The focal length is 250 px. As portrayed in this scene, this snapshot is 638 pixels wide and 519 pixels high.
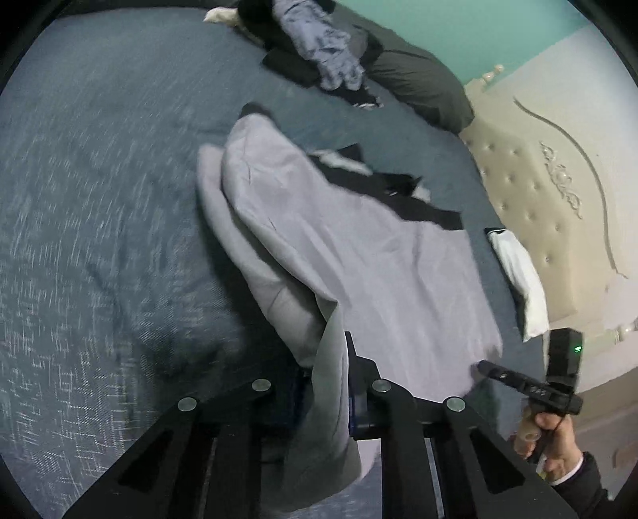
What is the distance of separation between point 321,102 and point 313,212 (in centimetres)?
32.7

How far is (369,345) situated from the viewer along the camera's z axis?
18.8cm

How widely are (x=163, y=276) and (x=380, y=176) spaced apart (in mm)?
292

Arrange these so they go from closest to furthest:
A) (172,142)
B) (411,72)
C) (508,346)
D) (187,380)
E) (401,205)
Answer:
(187,380) → (172,142) → (401,205) → (508,346) → (411,72)

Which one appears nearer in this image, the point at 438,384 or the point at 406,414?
the point at 406,414

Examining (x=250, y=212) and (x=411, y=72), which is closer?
(x=250, y=212)

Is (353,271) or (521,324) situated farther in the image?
(521,324)

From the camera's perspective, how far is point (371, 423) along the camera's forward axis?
0.062 meters

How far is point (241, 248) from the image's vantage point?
0.141m

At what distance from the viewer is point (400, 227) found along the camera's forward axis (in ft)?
0.952

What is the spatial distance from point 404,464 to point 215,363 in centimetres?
14.3

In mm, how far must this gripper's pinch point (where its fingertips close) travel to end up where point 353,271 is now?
89

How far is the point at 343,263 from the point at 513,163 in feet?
3.507

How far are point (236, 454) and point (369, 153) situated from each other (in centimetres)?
45.3

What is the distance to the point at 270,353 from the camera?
0.573 ft

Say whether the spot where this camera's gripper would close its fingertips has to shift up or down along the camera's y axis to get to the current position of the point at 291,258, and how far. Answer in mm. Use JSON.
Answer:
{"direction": "up", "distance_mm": 41}

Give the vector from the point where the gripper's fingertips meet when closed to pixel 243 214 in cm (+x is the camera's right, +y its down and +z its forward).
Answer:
(-4.5, -6.8, 0.6)

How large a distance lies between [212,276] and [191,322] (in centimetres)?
3.9

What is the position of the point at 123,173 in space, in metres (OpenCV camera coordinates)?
(-0.163, -0.080, 0.140)

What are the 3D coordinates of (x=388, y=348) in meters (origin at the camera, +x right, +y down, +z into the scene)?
(0.060, 0.069, 0.203)

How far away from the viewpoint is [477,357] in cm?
30.9

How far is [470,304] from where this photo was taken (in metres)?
0.340

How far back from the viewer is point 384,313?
0.213 m

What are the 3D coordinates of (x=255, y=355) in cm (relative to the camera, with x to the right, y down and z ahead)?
(-4.8, 6.3, 16.8)

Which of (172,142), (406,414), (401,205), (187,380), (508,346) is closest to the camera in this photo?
(406,414)

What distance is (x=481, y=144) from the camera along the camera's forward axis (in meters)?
0.846

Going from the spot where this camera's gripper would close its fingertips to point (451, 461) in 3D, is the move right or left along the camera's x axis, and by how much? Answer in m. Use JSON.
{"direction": "right", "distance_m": 0.037}
